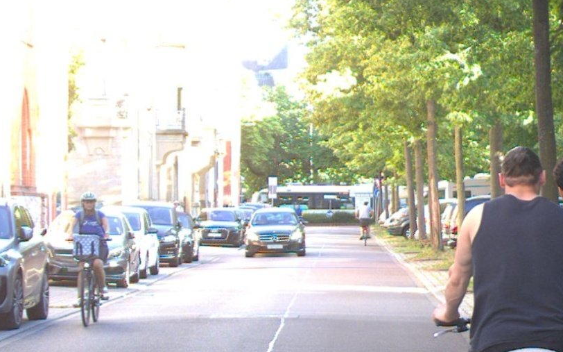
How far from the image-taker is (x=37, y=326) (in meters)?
29.3

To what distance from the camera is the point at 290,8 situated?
66.4 metres

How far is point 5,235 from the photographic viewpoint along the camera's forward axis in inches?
1176

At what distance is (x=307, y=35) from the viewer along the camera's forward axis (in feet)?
217

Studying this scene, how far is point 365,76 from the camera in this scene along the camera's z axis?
65.5 metres

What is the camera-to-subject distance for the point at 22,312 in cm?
2895

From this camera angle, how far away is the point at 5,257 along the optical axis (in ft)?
94.3
